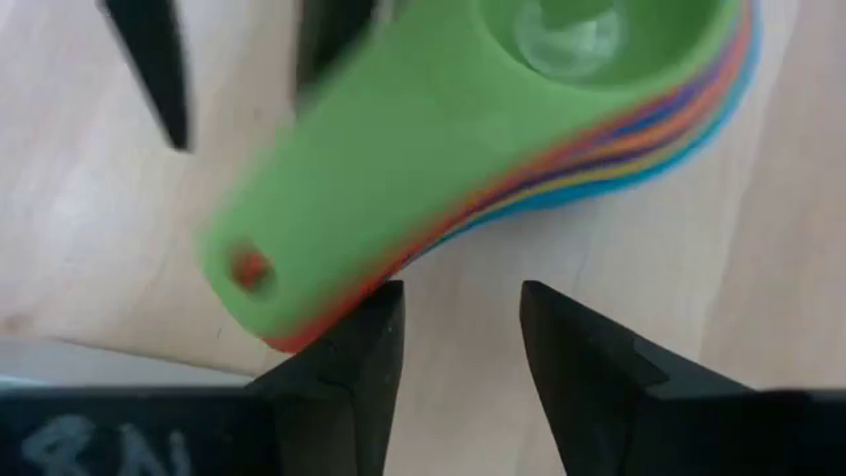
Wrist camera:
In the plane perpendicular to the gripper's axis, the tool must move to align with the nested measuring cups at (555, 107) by 1.4 cm right and 5.0 cm up.
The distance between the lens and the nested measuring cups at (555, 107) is 8.0 cm.
